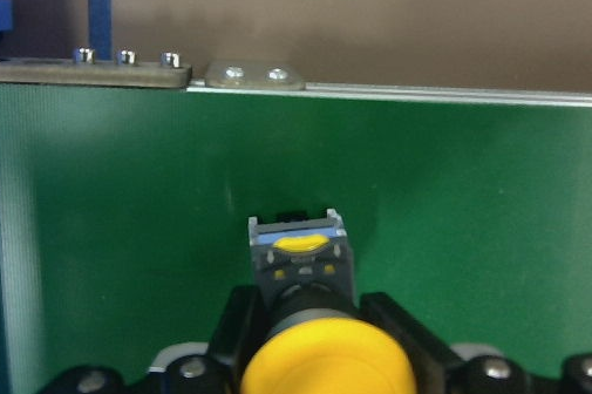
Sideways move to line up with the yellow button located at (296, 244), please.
left: 0.4 centimetres
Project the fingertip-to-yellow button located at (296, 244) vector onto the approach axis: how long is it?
0.8 centimetres
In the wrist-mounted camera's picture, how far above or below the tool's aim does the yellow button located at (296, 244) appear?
up: 2.0 centimetres
